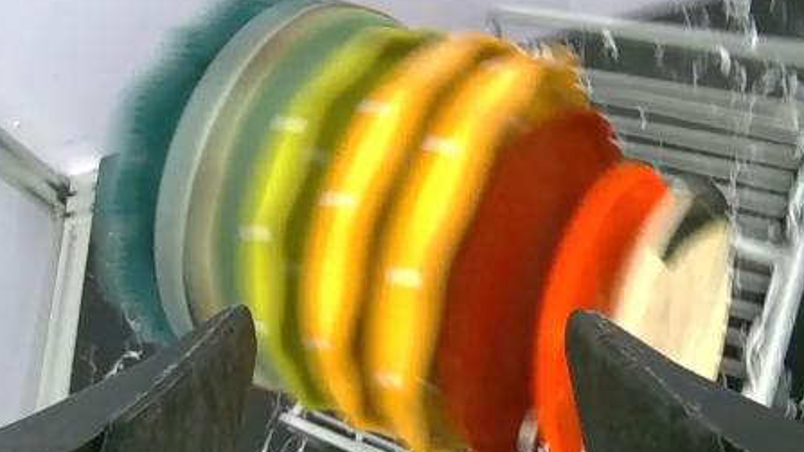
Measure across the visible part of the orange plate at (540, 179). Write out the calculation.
True span ≈ 14.3 cm
Edge pixels: (460, 430), (569, 113)
Apparent span = √((569 − 460)² + (430 − 113)²) = 335 px
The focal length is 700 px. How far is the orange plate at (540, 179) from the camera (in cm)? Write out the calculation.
Distance = focal length × true span ÷ apparent span = 700 × 14.3 ÷ 335 = 29.9 cm
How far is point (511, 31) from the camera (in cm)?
72.4
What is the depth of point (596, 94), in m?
0.69
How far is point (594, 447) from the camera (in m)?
0.13
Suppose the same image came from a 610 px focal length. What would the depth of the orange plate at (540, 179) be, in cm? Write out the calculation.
Distance = focal length × true span ÷ apparent span = 610 × 14.3 ÷ 335 = 26.0 cm
